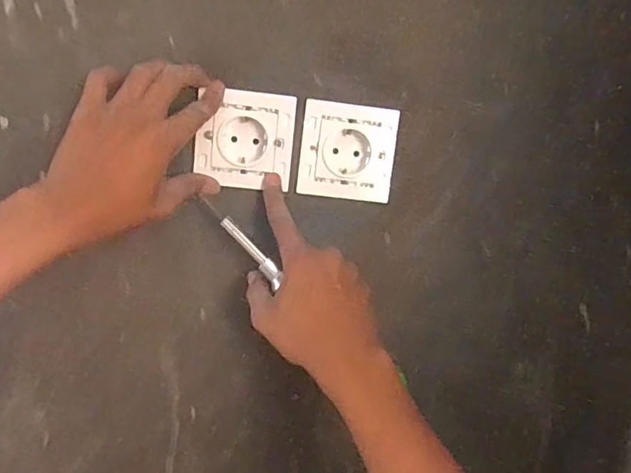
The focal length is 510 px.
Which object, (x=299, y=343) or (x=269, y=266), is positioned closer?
(x=299, y=343)

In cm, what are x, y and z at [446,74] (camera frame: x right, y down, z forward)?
(11.6, -14.3, 44.8)

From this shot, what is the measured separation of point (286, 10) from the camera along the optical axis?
42.7 centimetres

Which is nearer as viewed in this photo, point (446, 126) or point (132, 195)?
point (132, 195)

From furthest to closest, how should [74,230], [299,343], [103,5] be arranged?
[103,5] > [299,343] > [74,230]

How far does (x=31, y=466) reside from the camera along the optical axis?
47.7 centimetres

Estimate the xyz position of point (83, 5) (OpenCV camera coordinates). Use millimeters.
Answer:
(-188, -187, 410)

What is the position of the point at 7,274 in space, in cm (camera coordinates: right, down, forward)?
(-18.4, 2.3, 30.3)

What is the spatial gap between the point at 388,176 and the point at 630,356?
0.334 m

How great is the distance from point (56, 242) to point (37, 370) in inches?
7.89

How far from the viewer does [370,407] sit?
12.70 inches

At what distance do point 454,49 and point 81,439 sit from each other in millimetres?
495

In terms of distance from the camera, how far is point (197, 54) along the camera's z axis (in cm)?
42.0

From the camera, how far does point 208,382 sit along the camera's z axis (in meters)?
0.475

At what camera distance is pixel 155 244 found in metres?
0.437

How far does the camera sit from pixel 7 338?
44.6 centimetres

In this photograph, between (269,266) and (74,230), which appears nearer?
(74,230)

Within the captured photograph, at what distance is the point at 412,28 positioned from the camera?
1.444ft

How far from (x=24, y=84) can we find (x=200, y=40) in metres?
0.149

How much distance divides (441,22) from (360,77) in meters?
0.085

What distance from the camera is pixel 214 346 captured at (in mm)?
469

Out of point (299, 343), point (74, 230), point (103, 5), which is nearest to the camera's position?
point (74, 230)

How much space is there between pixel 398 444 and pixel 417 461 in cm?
1.4
